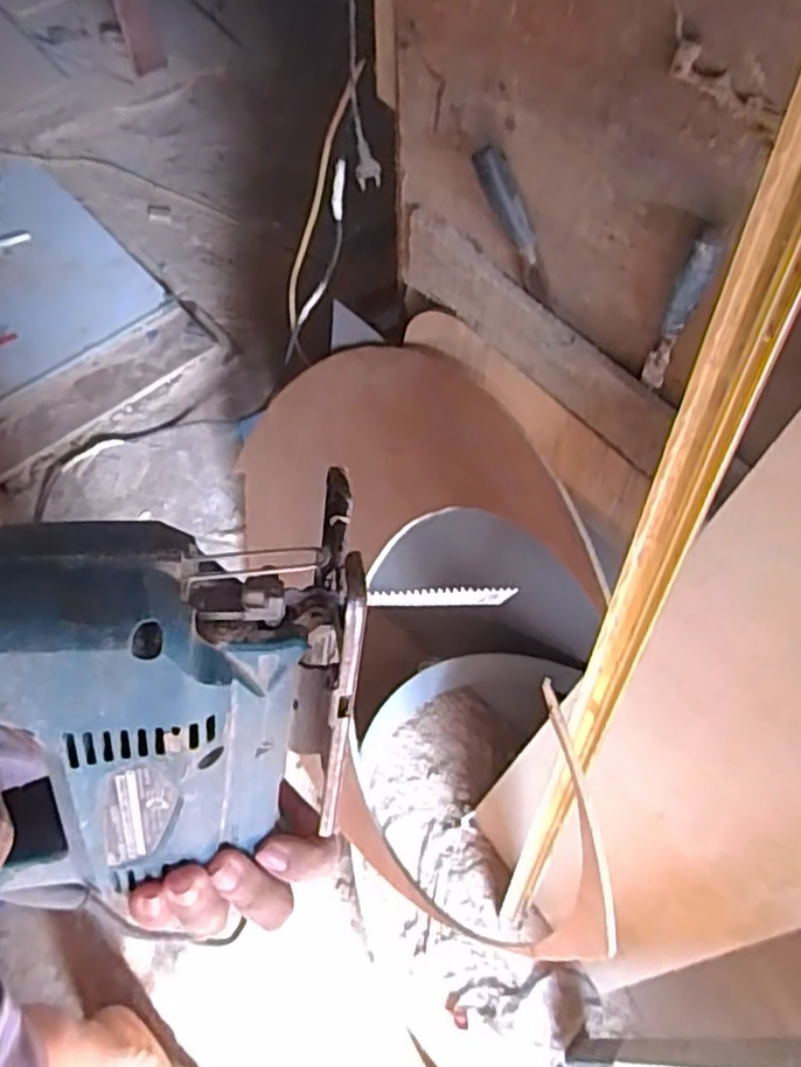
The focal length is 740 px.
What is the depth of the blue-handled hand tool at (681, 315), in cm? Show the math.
Opposite edges: (719, 227), (645, 385)
Real size across the line of sight ≈ 14.9 cm
Size in the image = sqrt((719 - 645)^2 + (385 - 227)^2) = 174 px
Distance = focal length * real size / size in the image = 740 * 14.9 / 174 = 63.4 cm
